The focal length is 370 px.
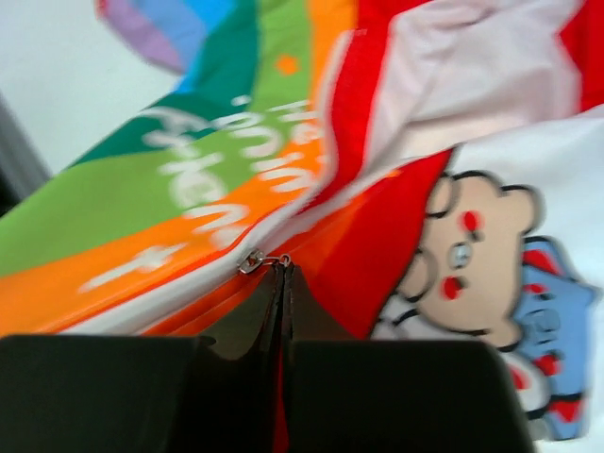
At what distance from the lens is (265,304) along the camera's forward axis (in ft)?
0.33

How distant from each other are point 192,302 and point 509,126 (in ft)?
0.72

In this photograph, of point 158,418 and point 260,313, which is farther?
point 260,313

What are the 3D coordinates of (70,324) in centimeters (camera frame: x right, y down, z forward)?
(-7.5, 3.0, 11.9)

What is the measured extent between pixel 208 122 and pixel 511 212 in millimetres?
182

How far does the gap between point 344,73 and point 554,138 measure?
132 millimetres

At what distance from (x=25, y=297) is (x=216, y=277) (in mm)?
64

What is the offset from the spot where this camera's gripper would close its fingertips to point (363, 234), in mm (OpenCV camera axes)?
(40, -15, 50)

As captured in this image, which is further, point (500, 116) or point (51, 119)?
point (51, 119)

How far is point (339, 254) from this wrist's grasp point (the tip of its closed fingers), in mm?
48

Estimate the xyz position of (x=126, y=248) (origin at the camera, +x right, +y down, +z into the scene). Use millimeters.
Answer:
(-68, 6, 142)

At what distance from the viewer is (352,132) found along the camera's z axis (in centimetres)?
23.3

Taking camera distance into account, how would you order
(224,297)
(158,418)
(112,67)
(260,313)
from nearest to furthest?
(158,418) → (260,313) → (224,297) → (112,67)

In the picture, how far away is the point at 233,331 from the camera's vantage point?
0.08 m

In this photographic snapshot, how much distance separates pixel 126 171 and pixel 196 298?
70 mm

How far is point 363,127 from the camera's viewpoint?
0.24 meters

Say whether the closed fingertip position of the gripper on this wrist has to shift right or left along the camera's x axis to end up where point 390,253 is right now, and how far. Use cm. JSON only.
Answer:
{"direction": "right", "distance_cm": 5.6}

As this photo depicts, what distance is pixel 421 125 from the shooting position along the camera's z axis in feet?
0.83

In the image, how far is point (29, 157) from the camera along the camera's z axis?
1.312 ft

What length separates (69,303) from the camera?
124 mm

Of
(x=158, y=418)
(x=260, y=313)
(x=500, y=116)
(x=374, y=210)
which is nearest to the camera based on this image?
(x=158, y=418)

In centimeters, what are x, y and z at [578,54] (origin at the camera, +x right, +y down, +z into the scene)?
(15.9, -10.2, 21.1)

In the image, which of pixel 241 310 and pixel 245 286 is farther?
pixel 245 286

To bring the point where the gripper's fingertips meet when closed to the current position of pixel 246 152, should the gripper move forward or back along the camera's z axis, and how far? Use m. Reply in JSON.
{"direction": "forward", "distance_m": 0.051}

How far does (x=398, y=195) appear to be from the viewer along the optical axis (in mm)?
214

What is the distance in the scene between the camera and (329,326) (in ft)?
0.28

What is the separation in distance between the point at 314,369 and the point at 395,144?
0.24 metres
